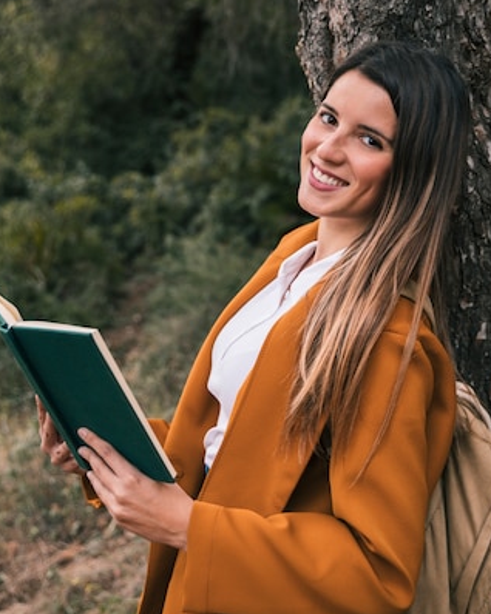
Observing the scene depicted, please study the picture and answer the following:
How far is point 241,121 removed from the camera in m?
9.50

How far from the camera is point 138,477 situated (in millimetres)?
1810

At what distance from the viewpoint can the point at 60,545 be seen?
4.69m

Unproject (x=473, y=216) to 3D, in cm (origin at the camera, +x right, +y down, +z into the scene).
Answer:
(48, -19, 225)

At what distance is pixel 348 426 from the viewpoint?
1.72 m

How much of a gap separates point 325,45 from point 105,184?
7.43 m

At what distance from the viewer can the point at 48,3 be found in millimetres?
9055

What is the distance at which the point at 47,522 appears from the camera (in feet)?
15.8

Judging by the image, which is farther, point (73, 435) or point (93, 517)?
point (93, 517)

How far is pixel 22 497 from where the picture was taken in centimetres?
492

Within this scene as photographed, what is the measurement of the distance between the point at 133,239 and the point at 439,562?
23.1 ft

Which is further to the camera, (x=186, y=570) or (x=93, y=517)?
(x=93, y=517)

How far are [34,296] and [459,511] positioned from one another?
6.02 metres

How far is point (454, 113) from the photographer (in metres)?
1.86

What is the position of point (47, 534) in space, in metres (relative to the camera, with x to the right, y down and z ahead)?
(-0.87, 1.00, 4.74)

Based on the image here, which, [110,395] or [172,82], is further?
[172,82]

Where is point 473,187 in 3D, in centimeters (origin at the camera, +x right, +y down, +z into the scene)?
(47, -25, 224)

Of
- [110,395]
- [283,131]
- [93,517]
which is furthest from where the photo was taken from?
[283,131]

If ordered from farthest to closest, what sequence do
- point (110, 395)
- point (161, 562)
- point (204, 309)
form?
point (204, 309) → point (161, 562) → point (110, 395)

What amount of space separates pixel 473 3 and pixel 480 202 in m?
0.41

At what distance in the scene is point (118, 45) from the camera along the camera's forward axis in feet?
33.8

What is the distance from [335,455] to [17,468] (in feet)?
12.0

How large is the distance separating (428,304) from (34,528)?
10.5 ft
